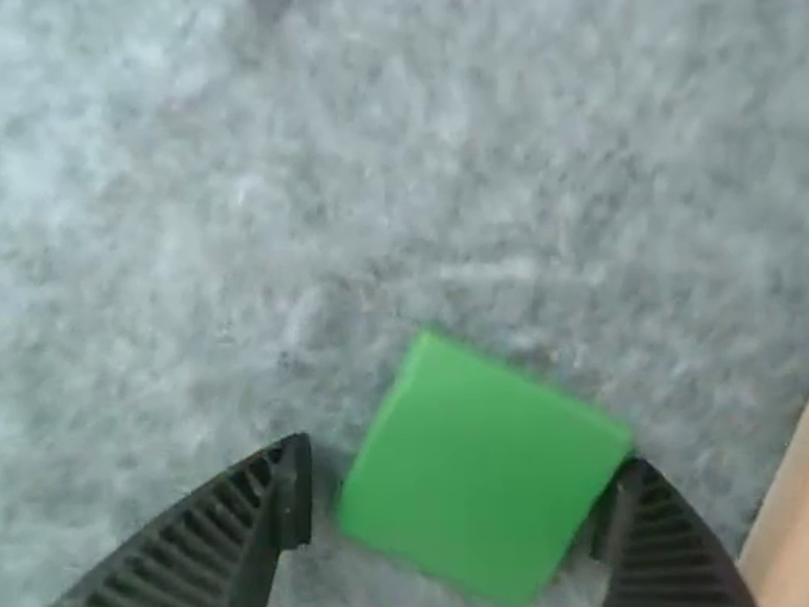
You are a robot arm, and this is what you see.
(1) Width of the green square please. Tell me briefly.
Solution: Edge to edge, the green square spans 4.3 centimetres.
